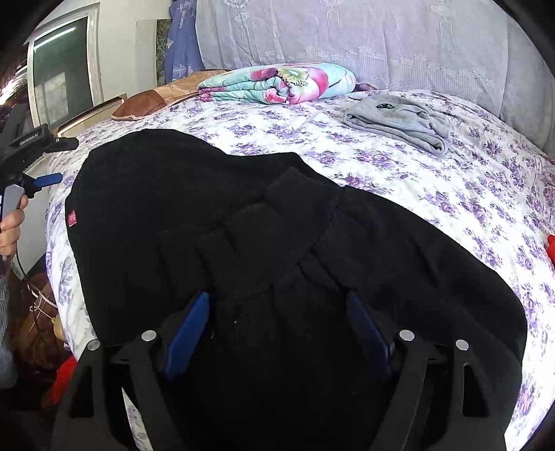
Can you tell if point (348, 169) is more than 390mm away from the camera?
no
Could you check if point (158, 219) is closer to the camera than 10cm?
no
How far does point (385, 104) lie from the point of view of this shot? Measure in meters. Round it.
0.40m
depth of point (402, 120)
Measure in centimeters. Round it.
33cm
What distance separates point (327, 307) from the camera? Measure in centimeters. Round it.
10cm
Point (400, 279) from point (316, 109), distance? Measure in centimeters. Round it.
50cm
